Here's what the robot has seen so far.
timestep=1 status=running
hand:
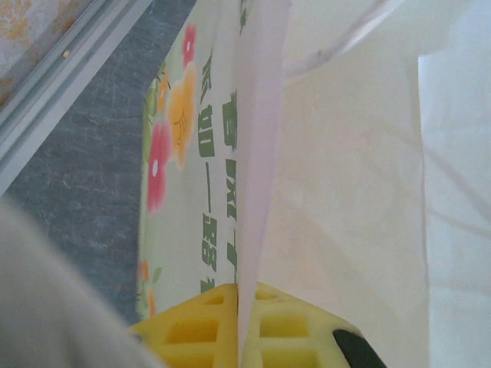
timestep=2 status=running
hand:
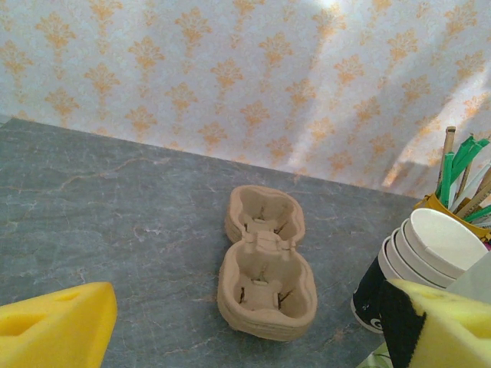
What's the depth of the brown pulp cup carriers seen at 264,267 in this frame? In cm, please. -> 36.9cm
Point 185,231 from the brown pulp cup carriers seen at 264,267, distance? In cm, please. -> 13.7cm
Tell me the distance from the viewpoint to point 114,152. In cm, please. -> 54.2cm
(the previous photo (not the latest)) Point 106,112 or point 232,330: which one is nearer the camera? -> point 232,330
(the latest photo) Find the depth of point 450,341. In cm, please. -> 6.2cm
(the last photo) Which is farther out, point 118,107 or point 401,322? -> point 118,107
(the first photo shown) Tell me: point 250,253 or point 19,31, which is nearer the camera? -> point 250,253
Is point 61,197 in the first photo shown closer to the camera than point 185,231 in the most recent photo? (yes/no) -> yes
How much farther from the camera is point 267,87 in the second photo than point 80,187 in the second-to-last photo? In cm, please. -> 21.0cm
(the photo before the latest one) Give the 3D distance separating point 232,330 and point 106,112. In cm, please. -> 37.2cm
